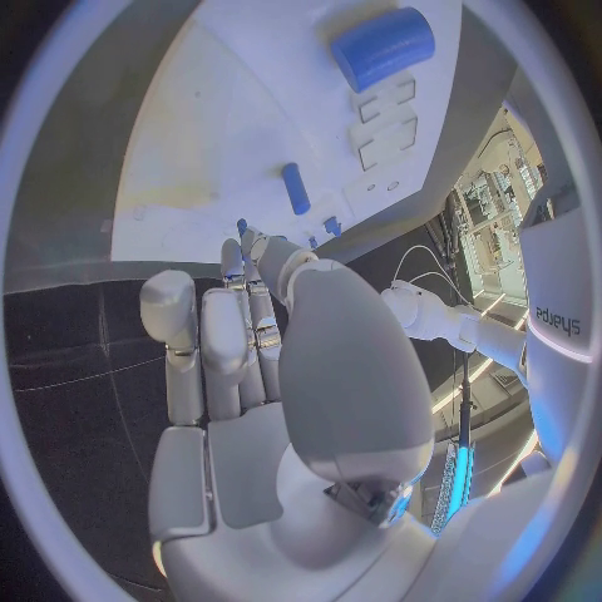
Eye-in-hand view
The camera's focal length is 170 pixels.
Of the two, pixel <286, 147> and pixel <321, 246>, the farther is pixel <321, 246>.
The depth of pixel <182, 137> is 0.083 m.
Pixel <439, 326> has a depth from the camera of 0.337 m.
